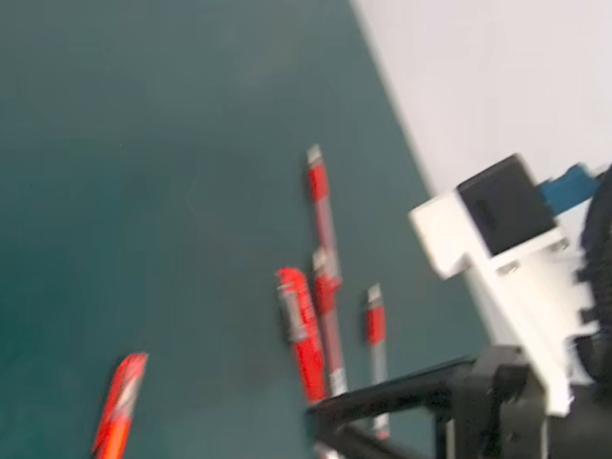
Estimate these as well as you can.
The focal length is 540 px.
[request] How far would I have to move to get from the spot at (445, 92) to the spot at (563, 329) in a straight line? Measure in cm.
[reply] 57.7 cm
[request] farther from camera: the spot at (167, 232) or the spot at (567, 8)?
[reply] the spot at (567, 8)
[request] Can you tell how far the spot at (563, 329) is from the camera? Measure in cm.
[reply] 22.3 cm
